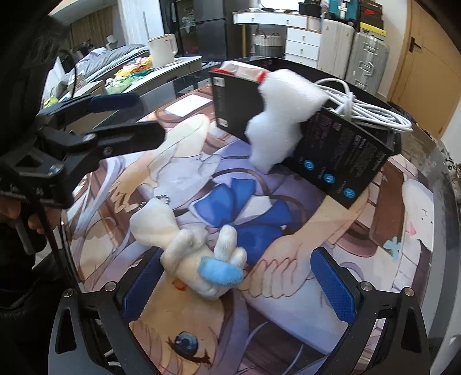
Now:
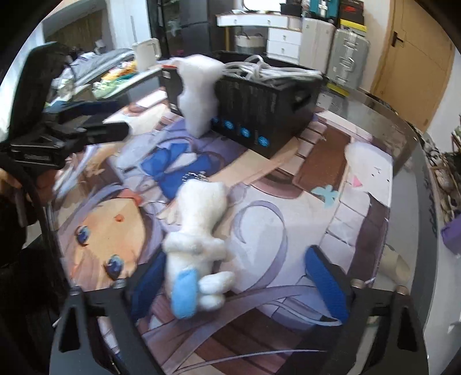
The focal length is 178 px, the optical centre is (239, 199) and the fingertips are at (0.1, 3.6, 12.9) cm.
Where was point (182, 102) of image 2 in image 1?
[253, 127]
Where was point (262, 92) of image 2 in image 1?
[371, 147]
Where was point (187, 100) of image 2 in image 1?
[264, 127]
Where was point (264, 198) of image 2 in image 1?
[348, 258]
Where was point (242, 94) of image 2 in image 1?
[341, 139]
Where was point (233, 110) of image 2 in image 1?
[320, 150]
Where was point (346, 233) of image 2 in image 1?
[404, 284]
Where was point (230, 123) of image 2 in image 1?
[311, 163]
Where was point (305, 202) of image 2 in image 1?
[379, 259]
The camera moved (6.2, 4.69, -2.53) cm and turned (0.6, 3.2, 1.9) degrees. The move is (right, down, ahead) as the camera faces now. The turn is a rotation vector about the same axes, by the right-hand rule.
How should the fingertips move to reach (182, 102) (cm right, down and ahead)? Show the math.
In image 1: (253, 127)
Lens distortion: too large to triangulate
Depth by eye ≈ 15.6 cm
Right of the camera ≈ -5.8 cm
Down from the camera ≈ -10.0 cm
Offset = (right, down, depth) - fingertips = (-5.8, -10.0, 15.6) - (0.1, 3.6, 12.9) = (-5.9, -13.6, 2.7) cm
Is that point where the fingertips would close? no
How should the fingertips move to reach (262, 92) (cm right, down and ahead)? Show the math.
In image 1: (371, 147)
Lens distortion: too large to triangulate
Depth by eye ≈ 11.9 cm
Right of the camera ≈ 1.8 cm
Down from the camera ≈ -8.4 cm
Offset = (right, down, depth) - fingertips = (1.8, -8.4, 11.9) - (0.1, 3.6, 12.9) = (1.7, -12.0, -1.0) cm
Is that point where the fingertips would close? no
